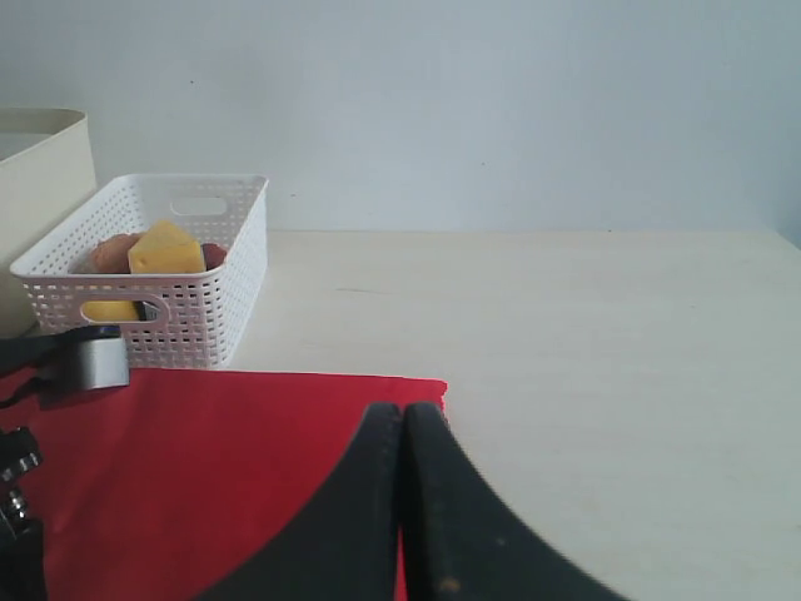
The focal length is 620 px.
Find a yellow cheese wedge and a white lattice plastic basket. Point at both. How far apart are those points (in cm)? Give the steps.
Yellow cheese wedge: at (165, 249), depth: about 46.6 cm
White lattice plastic basket: at (195, 331), depth: about 44.5 cm
Offset across the image: about 6.6 cm
Depth offset = 46.6 - 44.5 = 2.1 cm
Straight-line distance = sqrt(offset across the image^2 + depth offset^2) = sqrt(6.6^2 + 2.1^2) = 6.9 cm
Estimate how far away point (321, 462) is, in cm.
37.1
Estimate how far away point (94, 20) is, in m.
0.602
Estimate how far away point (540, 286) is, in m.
0.592
